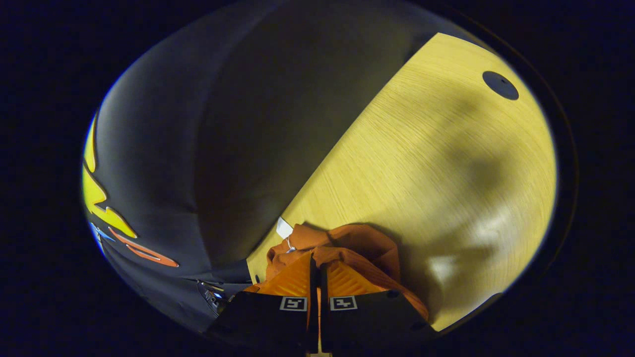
Which of the spot at pixel (194, 216) or the spot at pixel (418, 196) is the shorter distance from the camera?
Options: the spot at pixel (194, 216) | the spot at pixel (418, 196)
the spot at pixel (418, 196)

The spot at pixel (256, 86) — depth?
Options: 19.4 cm | 11.1 cm | 6.3 cm | 33.8 cm
11.1 cm

Hey, which is nearer the camera, the spot at pixel (417, 265) or the spot at pixel (327, 134)?
Options: the spot at pixel (327, 134) | the spot at pixel (417, 265)
the spot at pixel (417, 265)

Check: the spot at pixel (347, 151) nearer than 19 cm to camera?
Options: Yes | No
No

What's the depth to the spot at pixel (315, 117)?
Options: 8.6 cm | 18.6 cm | 39.9 cm
18.6 cm

Estimate the true distance between the spot at pixel (418, 196) and the spot at pixel (256, 86).
Options: 20.1 cm | 39.4 cm
20.1 cm

Estimate the true distance between the spot at pixel (347, 151) and the spot at pixel (417, 265).
Options: 4.5 cm | 20.5 cm | 7.4 cm | 12.3 cm
20.5 cm

